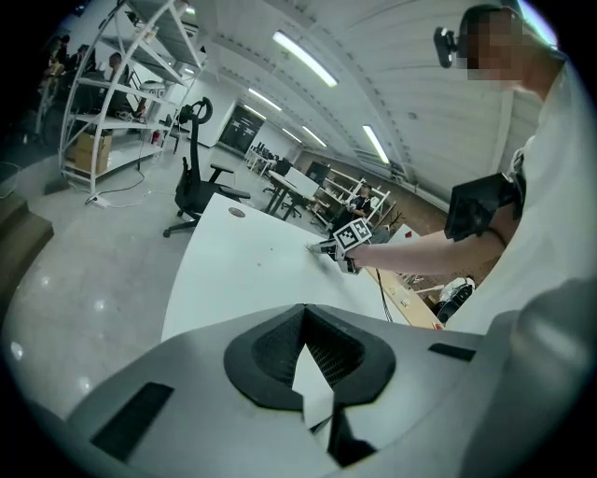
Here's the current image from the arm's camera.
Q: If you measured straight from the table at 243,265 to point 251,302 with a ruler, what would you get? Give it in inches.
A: 3.4 in
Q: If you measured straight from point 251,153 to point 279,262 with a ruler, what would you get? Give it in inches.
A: 253.6 in
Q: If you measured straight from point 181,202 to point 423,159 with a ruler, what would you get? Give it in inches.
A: 159.9 in
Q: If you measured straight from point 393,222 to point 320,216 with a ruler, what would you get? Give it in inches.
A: 82.2 in
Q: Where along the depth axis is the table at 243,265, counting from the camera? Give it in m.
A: 0.278 m
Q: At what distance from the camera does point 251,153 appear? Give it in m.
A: 5.285 m
